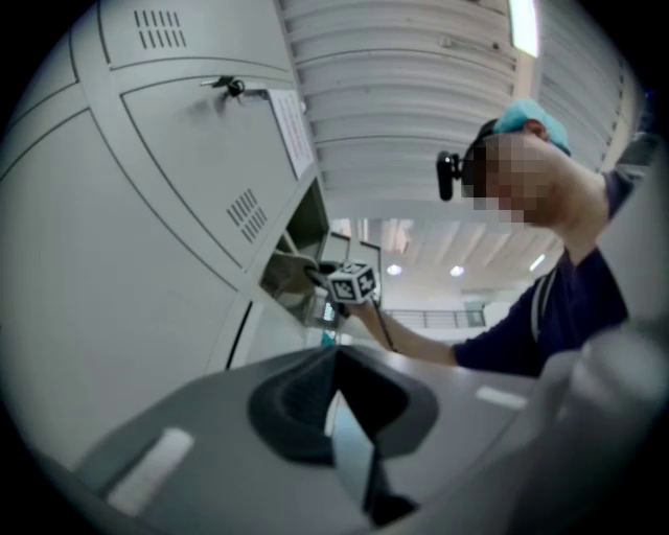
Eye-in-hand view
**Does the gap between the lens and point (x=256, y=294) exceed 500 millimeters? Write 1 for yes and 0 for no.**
0

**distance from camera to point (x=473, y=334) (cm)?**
It's 490 centimeters away.

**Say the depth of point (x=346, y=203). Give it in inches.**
It's about 59 inches away.

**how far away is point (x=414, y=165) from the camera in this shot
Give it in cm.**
129 centimeters.

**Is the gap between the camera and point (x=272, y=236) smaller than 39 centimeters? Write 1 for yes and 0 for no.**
1

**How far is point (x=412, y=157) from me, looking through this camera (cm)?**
Maybe 123 centimeters.

